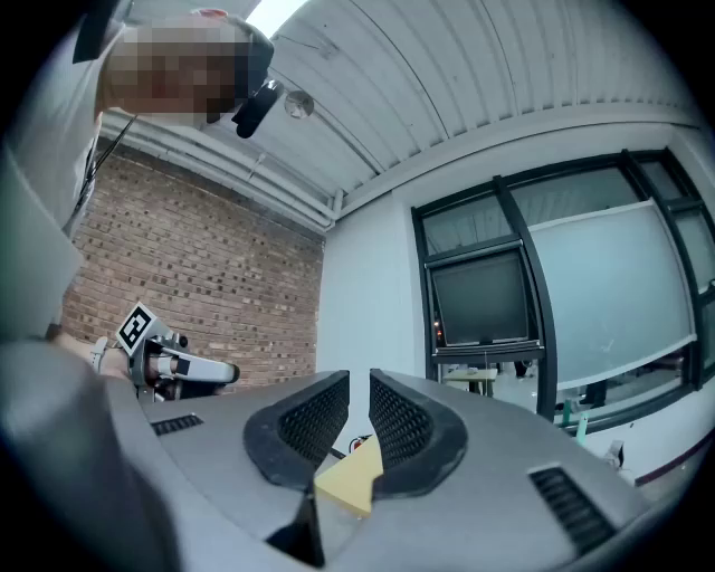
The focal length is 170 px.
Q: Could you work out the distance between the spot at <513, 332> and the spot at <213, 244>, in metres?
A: 2.65 meters
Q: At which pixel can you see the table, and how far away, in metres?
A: <474, 375>, 1.56 meters
